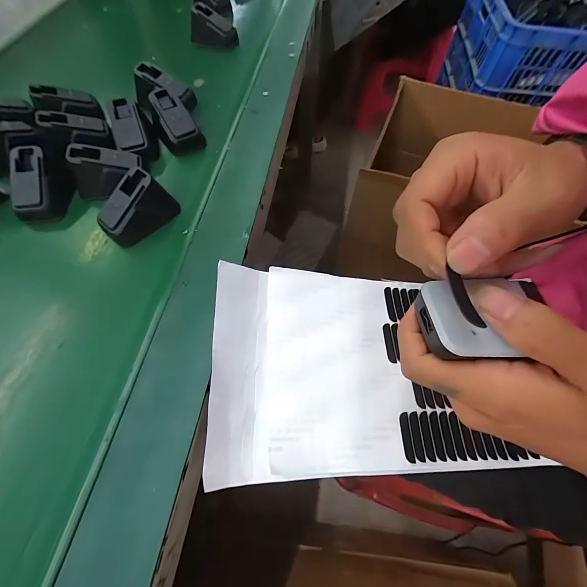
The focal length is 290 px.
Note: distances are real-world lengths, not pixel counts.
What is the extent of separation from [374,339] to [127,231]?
250 millimetres

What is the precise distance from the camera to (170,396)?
0.704 ft

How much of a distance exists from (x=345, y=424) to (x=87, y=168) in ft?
1.099

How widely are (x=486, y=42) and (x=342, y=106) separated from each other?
2.548 ft

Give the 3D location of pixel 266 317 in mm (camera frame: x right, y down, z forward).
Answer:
(-24, 20, 253)

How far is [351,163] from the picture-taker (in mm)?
1512

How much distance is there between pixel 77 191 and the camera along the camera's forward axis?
0.992ft

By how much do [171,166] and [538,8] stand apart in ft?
3.118

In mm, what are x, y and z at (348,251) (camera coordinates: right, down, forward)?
(135, -103, 721)

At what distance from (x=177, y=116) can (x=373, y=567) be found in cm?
75.6

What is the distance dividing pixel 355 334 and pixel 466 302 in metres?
0.141

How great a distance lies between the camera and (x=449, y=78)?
0.841 metres

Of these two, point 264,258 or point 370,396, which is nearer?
point 370,396

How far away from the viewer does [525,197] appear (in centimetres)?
13.4

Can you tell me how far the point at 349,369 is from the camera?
252 mm

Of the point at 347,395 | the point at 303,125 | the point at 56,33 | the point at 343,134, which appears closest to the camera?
the point at 347,395

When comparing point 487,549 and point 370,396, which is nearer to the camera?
point 370,396

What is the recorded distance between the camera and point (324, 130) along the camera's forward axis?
4.618ft

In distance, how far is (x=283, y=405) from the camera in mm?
224

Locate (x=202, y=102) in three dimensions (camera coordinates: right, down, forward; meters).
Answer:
(-0.122, -0.256, 0.392)

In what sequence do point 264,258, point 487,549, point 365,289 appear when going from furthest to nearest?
1. point 264,258
2. point 487,549
3. point 365,289

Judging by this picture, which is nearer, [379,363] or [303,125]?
[379,363]

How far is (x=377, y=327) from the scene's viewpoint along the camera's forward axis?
0.277 metres
